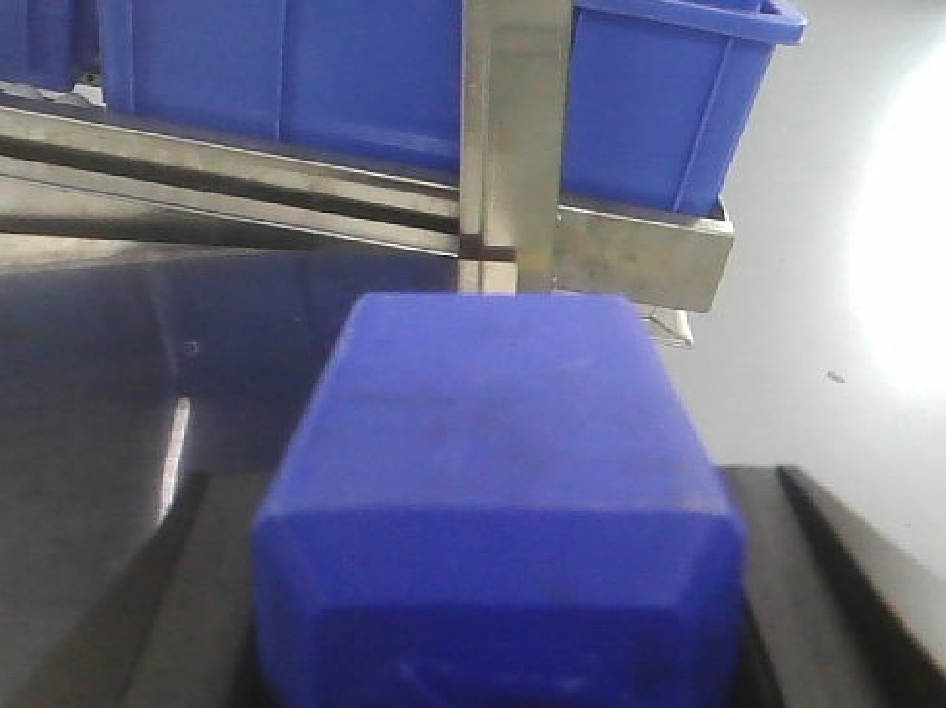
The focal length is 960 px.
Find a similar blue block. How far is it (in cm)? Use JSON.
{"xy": [500, 529], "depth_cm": 7.7}
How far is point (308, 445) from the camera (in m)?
0.09
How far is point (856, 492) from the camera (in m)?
1.47
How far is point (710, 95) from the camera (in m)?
0.64
